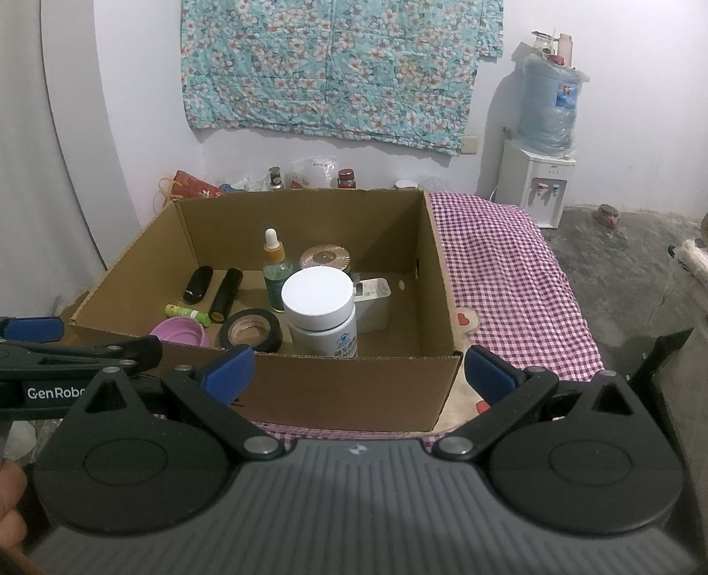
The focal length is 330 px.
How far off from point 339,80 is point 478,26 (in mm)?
632

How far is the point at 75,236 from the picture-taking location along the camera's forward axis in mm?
914

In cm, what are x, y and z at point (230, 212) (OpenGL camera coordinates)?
(-16.3, 7.4, -39.6)

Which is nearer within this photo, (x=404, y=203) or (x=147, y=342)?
(x=147, y=342)

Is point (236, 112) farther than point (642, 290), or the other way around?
point (236, 112)

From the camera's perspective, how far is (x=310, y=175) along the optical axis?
1464mm

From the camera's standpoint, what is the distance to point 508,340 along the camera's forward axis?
12.71 inches

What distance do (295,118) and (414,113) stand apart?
50.7 centimetres

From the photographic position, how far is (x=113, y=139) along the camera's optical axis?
0.774 metres

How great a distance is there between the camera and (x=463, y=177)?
4.786ft

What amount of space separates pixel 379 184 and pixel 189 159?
0.873 meters

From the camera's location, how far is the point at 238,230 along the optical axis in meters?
0.408

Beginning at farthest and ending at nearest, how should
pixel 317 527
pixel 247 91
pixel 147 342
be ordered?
pixel 247 91, pixel 147 342, pixel 317 527

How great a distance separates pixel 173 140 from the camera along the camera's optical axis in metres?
1.127

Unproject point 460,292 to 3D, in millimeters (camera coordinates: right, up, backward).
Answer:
(124, -26, -396)

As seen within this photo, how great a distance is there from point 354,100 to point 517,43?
762 mm

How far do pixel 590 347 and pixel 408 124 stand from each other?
1.254 m

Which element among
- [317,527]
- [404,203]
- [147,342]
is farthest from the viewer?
[404,203]

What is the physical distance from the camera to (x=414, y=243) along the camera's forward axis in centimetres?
40.3

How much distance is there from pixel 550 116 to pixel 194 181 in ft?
4.535

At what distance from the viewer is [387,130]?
1.347 meters

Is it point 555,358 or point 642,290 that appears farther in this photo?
point 642,290

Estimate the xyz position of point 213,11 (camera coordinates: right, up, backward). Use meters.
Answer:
(-0.595, 1.064, -0.956)
